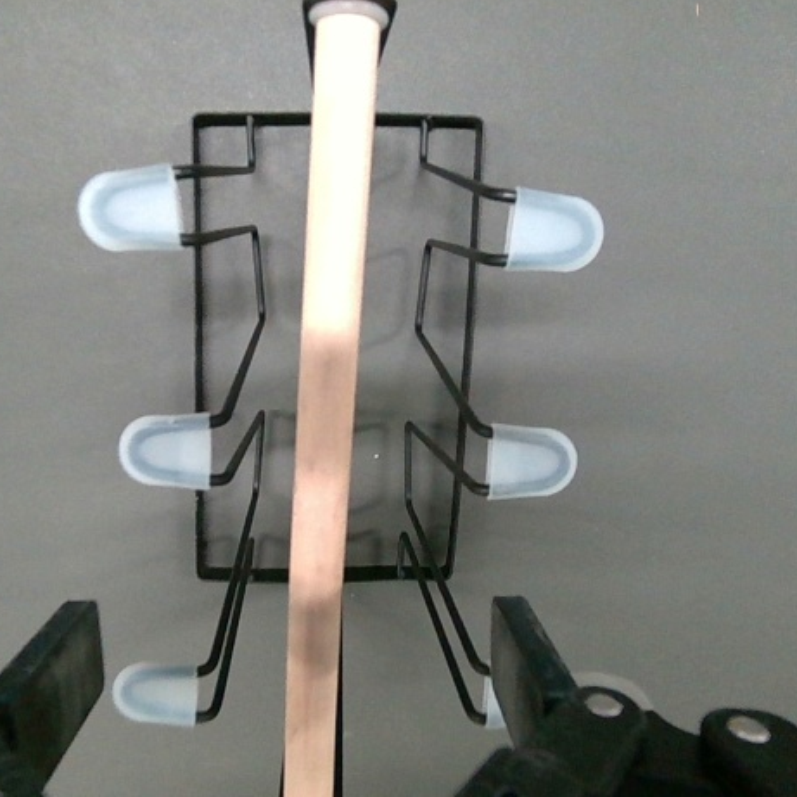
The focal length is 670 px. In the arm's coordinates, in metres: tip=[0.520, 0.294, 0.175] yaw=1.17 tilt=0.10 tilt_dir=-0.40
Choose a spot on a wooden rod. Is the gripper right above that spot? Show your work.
Wooden rod: at (344, 63)
Where the gripper would land: (298, 642)
Gap right in the image ~ 0.014 m
Gap up in the image ~ 0.132 m
Image right, in the arm's axes = (cos(yaw), sin(yaw)) = (cos(1.17), sin(1.17)) = (0.390, 0.921)
Image up, in the arm's axes = (-sin(yaw), cos(yaw)) = (-0.921, 0.390)
Move = gap right * image right + gap up * image up = 0.014 * (0.390, 0.921) + 0.132 * (-0.921, 0.390) = (-0.116, 0.064) m
Goal = tip + move = (0.520, 0.294) + (-0.116, 0.064) = (0.404, 0.358) m
Length of the move = sqrt((-0.116)**2 + 0.064**2) = 0.132 m
Lined up (within 0.02 m)? 0.132 >= 0.02, so no
